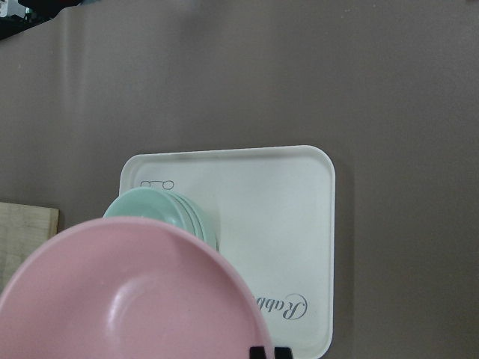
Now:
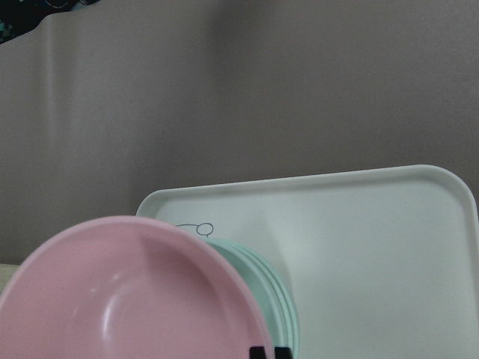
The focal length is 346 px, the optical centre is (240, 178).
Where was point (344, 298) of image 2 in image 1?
[251, 236]
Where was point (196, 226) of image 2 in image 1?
[162, 183]
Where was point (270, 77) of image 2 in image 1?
[220, 72]
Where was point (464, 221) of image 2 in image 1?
[330, 186]
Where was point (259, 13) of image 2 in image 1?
[217, 20]
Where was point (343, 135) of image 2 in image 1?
[263, 121]
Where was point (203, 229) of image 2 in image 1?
[167, 185]
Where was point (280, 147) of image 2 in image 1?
[222, 127]
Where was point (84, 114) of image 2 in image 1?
[89, 92]
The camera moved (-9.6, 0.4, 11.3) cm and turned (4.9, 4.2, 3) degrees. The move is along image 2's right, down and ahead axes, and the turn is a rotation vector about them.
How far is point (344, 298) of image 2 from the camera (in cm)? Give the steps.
Same point in image 1: (251, 236)
Lens distortion: small
Corrected for the turn = (251, 236) rotated by (-4.9, -4.2, -3) degrees = (229, 267)
Disparity in x = 229 - 344 = -115 px
Pixels from centre = 229 - 240 = -11 px
Depth = (focal length * move right - pixels from centre * move ahead) / disparity = (346 * (-9.6) - (-11) * 11.3) / (-115) = (-3321.6 - (-124.3)) / (-115) = -3197.3 / (-115) = 27.8 cm
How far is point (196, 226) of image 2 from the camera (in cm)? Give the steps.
Same point in image 1: (162, 183)
Lens distortion: small
Corrected for the turn = (162, 183) rotated by (-4.9, -4.2, -3) degrees = (136, 218)
Disparity in x = 136 - 196 = -60 px
Pixels from centre = 136 - 240 = -104 px
Depth = (focal length * move right - pixels from centre * move ahead) / disparity = (346 * (-9.6) - (-104) * 11.3) / (-60) = (-3321.6 - (-1175.2)) / (-60) = -2146.4 / (-60) = 35.8 cm
